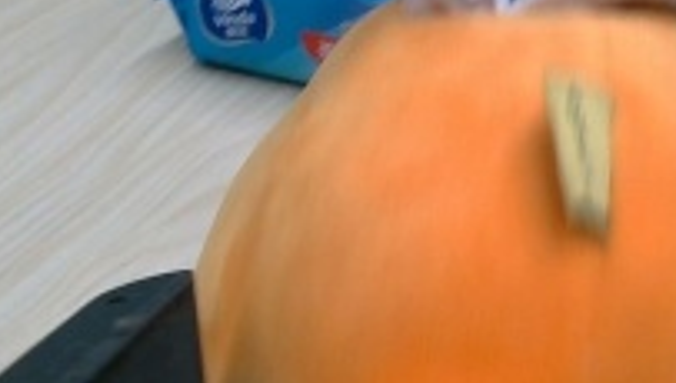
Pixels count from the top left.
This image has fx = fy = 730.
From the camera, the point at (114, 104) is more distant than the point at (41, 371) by 24.6 centimeters.
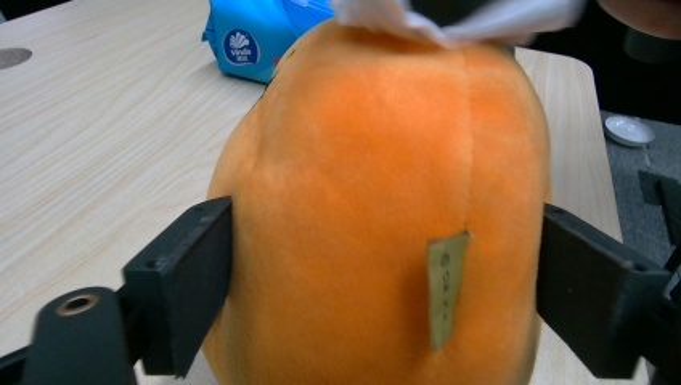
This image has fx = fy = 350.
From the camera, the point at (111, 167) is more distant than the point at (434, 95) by 15.6 centimeters.
